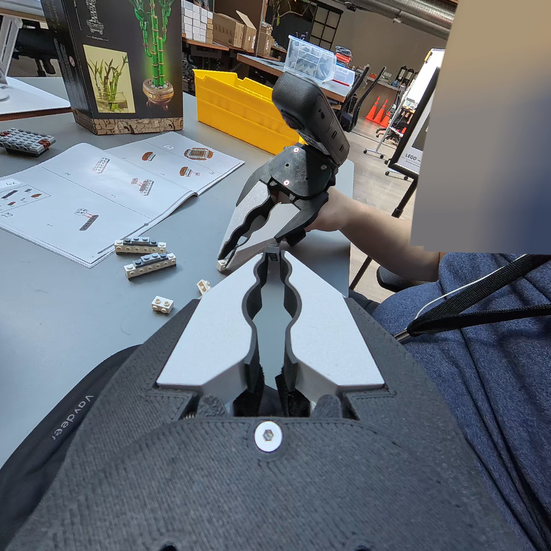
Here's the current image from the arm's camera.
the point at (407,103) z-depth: 4001 millimeters
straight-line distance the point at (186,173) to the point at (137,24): 235 millimeters
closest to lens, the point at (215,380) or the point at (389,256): the point at (215,380)
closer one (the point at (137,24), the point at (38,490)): the point at (38,490)
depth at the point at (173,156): 436 millimeters
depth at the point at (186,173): 401 millimeters
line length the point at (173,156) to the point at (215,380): 482 millimeters
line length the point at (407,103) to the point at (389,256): 5133 millimeters
